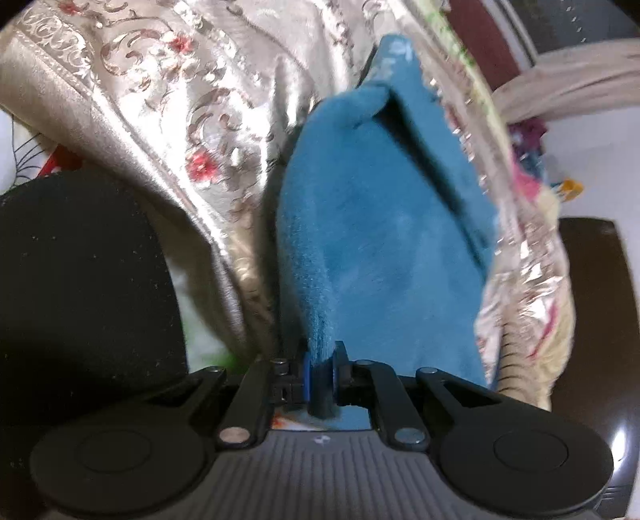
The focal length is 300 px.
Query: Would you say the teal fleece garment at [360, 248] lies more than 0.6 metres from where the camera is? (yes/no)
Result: No
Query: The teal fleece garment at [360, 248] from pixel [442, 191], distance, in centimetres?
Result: 20.4 centimetres
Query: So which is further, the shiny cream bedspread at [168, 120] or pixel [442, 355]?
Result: Pixel [442, 355]
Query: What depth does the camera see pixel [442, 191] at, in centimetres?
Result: 37.9 centimetres
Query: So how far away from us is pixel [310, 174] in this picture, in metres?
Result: 0.185 metres
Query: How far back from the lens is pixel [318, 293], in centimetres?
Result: 14.9 centimetres
